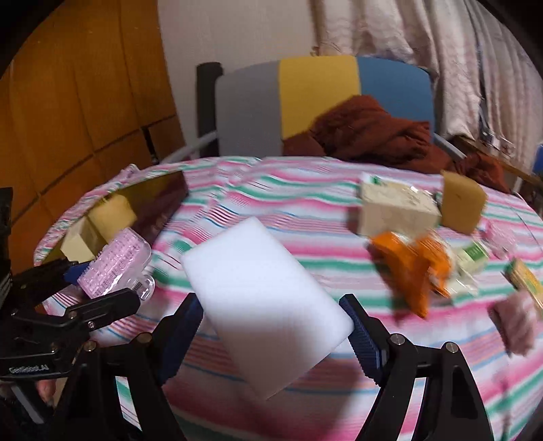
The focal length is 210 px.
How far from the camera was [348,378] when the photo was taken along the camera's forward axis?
0.119 meters

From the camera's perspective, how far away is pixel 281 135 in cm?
91.2

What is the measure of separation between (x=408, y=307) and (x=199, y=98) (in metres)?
1.378

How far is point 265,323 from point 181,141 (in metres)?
1.653

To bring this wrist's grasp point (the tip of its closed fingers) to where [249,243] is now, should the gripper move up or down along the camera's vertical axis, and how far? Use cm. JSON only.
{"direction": "up", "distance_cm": 3.3}

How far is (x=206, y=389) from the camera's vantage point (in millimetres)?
121

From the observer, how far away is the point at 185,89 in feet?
3.710

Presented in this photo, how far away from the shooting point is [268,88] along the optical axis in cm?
82.4

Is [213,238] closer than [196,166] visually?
Yes

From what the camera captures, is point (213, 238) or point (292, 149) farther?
point (292, 149)

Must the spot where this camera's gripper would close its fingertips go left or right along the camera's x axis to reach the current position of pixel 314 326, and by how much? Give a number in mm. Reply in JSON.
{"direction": "right", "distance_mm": 19}

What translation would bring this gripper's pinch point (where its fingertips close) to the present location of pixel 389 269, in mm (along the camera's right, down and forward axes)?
(122, -4, 61)

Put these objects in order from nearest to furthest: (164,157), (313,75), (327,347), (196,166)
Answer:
(327,347) < (196,166) < (313,75) < (164,157)

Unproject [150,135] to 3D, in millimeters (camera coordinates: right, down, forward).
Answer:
(-781, -667, 1071)

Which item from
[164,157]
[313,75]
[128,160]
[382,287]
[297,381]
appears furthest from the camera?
[164,157]

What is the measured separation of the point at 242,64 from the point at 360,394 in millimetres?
1448

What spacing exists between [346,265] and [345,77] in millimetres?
927

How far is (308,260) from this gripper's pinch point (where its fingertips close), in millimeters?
94

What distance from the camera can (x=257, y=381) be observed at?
0.077 metres

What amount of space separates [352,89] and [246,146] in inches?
23.78

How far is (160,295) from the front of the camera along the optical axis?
0.631 ft

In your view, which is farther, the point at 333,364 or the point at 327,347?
the point at 333,364

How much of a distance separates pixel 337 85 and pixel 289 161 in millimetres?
643

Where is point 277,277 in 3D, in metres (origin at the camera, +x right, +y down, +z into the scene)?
(0.004, 0.020, 0.103)

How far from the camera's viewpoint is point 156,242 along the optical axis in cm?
27.0

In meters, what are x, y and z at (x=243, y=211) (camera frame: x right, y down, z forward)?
(-0.039, -0.038, 0.296)

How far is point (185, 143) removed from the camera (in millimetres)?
1426
